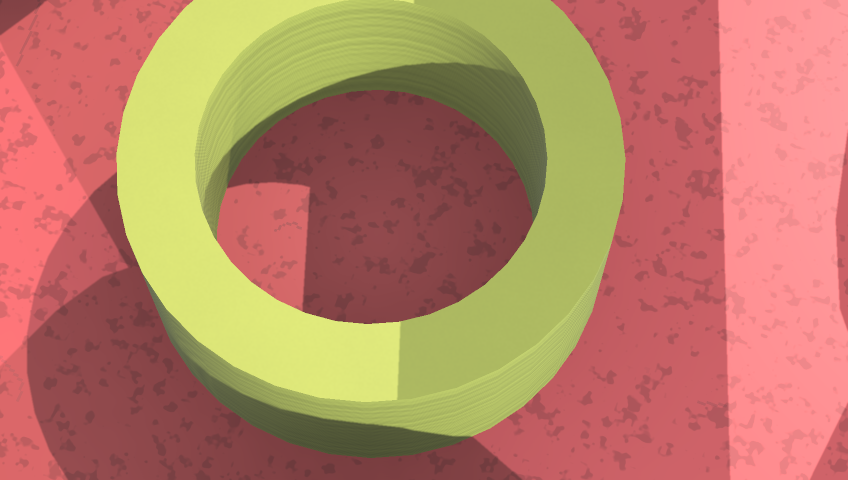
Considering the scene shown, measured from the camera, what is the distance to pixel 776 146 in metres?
0.458

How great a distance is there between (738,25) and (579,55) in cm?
7.3

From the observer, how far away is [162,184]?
402mm

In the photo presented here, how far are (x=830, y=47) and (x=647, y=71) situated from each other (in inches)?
1.82

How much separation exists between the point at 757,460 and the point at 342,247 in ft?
0.358

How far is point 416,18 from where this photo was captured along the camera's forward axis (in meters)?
0.424

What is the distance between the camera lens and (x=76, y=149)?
1.500 ft

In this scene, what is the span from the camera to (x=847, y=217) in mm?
452

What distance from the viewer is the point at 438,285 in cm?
44.5

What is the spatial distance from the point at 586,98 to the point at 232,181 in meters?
0.095

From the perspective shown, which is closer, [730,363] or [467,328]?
[467,328]

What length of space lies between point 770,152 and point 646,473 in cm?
8.6

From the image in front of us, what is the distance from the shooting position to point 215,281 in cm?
39.5

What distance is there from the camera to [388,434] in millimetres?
412

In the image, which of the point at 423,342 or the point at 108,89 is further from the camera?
the point at 108,89

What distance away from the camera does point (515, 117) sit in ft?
1.421

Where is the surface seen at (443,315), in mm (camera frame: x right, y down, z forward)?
(4, 16, 392)

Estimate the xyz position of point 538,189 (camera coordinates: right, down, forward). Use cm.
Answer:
(2.6, -1.2, 43.1)

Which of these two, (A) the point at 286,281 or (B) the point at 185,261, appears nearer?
(B) the point at 185,261

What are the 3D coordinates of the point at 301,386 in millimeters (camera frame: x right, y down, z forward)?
(-25, 30, 387)

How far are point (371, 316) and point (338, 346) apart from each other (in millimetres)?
53
